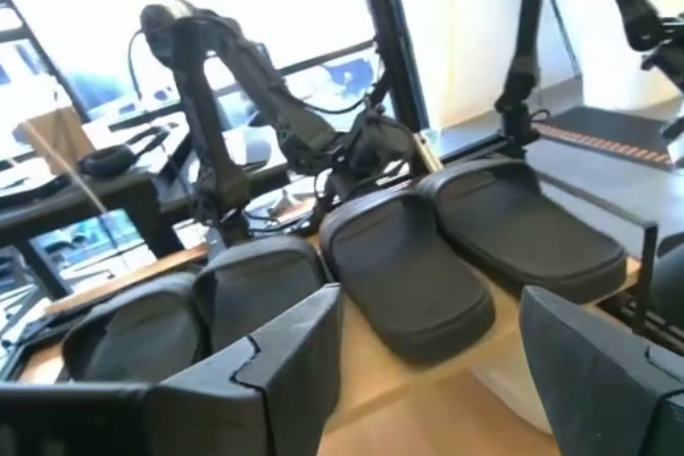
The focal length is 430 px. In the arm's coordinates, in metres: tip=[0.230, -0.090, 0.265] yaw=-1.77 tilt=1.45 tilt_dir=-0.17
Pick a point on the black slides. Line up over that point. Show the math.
Black slides: at (415, 277)
Going straight down, the gripper lands: below the picture
Error right in the picture ≈ -0.020 m
Error up in the picture ≈ 0.166 m
Picture right, in the arm's axes = (cos(yaw), sin(yaw)) = (cos(-1.77), sin(-1.77)) = (-0.198, -0.980)
Picture up, in the arm's axes = (-sin(yaw), cos(yaw)) = (0.980, -0.198)
Move = error right × picture right + error up × picture up = -0.020 × (-0.198, -0.980) + 0.166 × (0.980, -0.198) = (0.167, -0.013) m
New position = tip + move = (0.230, -0.090) + (0.167, -0.013) = (0.397, -0.103) m
Length of the move = √(0.167² + (-0.013)²) = 0.168 m
Already lined up (within 0.02 m)? 0.168 ≥ 0.02, so no
